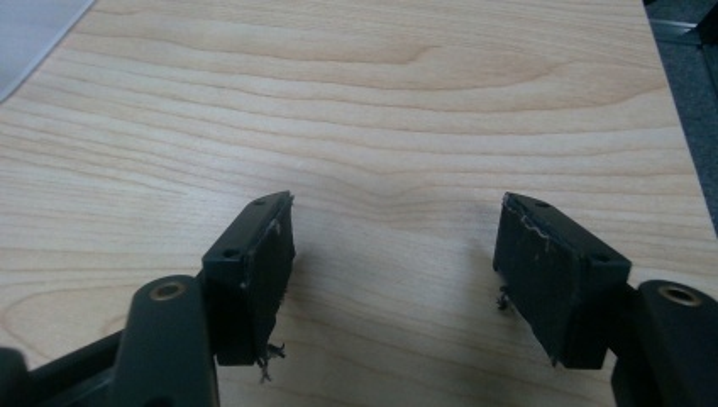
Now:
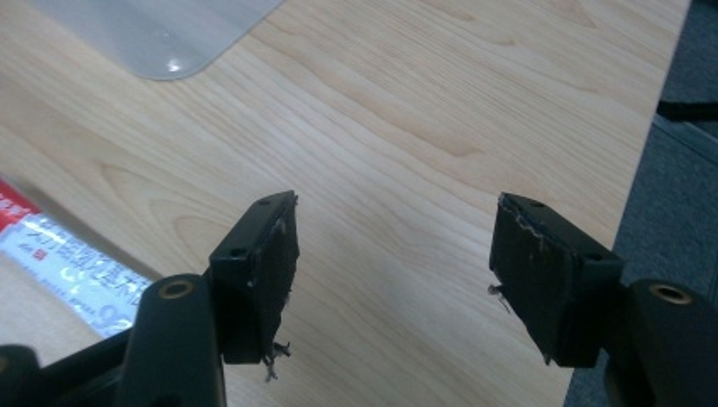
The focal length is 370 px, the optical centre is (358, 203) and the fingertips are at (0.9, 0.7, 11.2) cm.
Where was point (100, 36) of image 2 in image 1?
out of view
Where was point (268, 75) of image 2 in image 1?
[112, 67]
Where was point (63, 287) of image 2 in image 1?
out of view
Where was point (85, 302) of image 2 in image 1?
out of view
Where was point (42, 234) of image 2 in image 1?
out of view
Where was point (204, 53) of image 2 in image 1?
[11, 73]
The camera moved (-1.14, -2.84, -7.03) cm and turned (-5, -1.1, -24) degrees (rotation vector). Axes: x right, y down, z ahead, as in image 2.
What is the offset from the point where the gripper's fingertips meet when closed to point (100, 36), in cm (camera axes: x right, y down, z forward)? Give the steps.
In image 1: out of view, so can't triangulate
Estimated depth ≈ 20.5 cm
Right of the camera ≈ -14.5 cm
Down from the camera ≈ -9.3 cm
From the fingertips = (right, down, depth) − fingertips = (-14.5, -9.3, 20.5) − (0.9, 0.7, 11.2) = (-15.4, -10.0, 9.3) cm
Between the fingers? no
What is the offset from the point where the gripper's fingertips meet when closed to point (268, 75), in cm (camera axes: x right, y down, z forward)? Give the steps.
In image 1: (112, 67)
Lens distortion: small
Corrected for the turn = (112, 67) rotated by (5, 1.1, 24) degrees = (196, -60)
Disparity in y = -60 − 75 = -135 px
Pixels from centre = -60 − 203 = -263 px
Depth = (focal length × move down − pixels from centre × move ahead) / disparity = (370 × (-2.84) − (-263) × (-7.03)) / (-135) = (-1050.8 − 1848.89) / (-135) = -2899.69 / (-135) = 21.5 cm
Right of the camera = (x − centre x) × depth / focal length = (268 − 358) × 21.5 / 370 = -5.2 cm
Down from the camera = (y − centre y) × depth / focal length = (75 − 203) × 21.5 / 370 = -7.4 cm
From the fingertips = (right, down, depth) − fingertips = (-5.2, -7.4, 21.5) − (0.9, 0.7, 11.2) = (-6.1, -8.1, 10.3) cm
Between the fingers? no
